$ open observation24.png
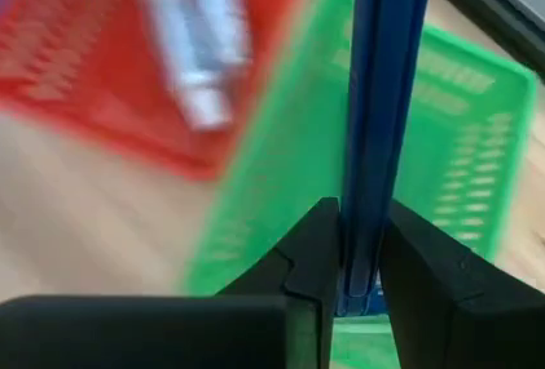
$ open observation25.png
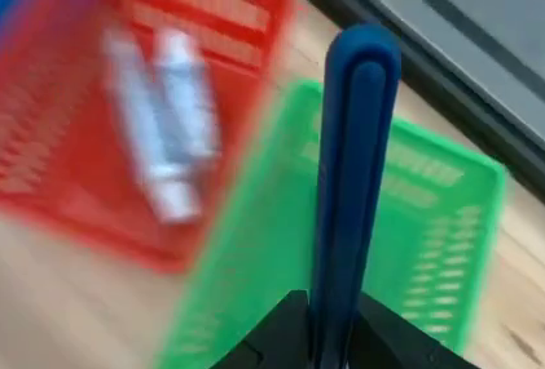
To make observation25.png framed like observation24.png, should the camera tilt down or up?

Down

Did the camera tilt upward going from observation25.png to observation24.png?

No

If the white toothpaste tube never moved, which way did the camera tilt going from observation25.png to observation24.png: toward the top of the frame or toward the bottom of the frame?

Toward the bottom of the frame

